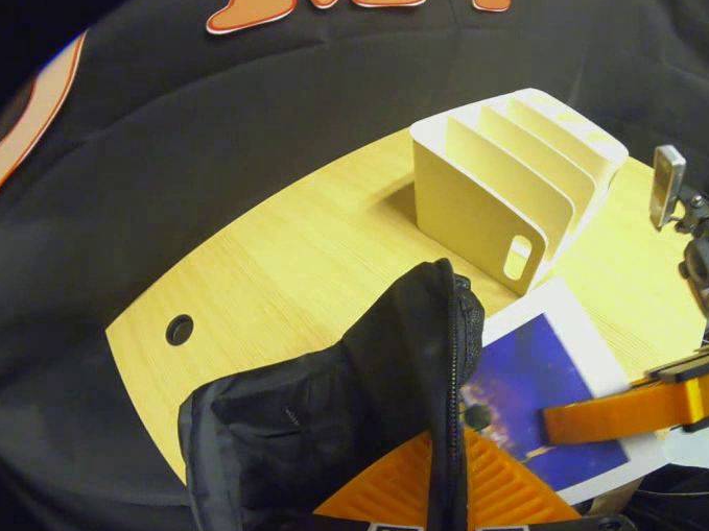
### is the wooden table located at (302,257) more distant from the lens than the black schoolbag located at (323,413)
yes

### Give the depth of the white bookshelf located at (511,184) relative to the camera.
40.8 cm

### Estimate depth: the spot at pixel (227,174).
52.4 cm

